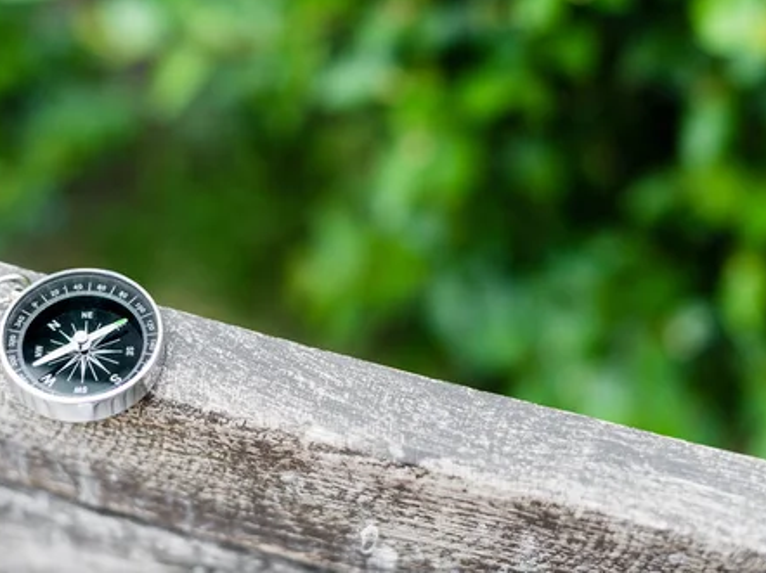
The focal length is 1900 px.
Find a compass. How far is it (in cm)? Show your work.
Position in the image: (80, 343)
Edge pixels: (0, 329), (160, 357)
Size in pixels = sqrt((160 - 0)**2 + (357 - 329)**2) = 162 px
True size ~ 4.6 cm
Distance = focal length * true size / size in pixels = 1900 * 4.6 / 162 = 54.0 cm
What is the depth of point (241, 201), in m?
1.010
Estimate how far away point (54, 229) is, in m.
1.030
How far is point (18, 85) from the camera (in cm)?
95.5
